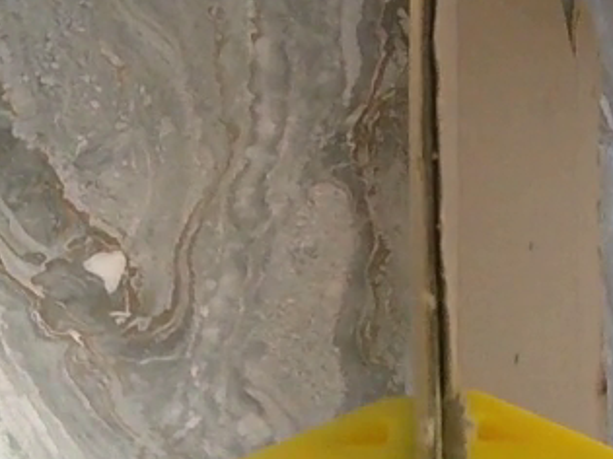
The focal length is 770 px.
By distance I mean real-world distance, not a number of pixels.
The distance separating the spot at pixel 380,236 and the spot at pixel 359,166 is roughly 4.7 cm.
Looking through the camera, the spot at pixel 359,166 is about 43.5 cm away.
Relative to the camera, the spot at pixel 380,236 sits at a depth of 45.6 cm.
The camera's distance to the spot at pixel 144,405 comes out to 43.0 cm.
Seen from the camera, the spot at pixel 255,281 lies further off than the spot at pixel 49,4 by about 8.2 cm.
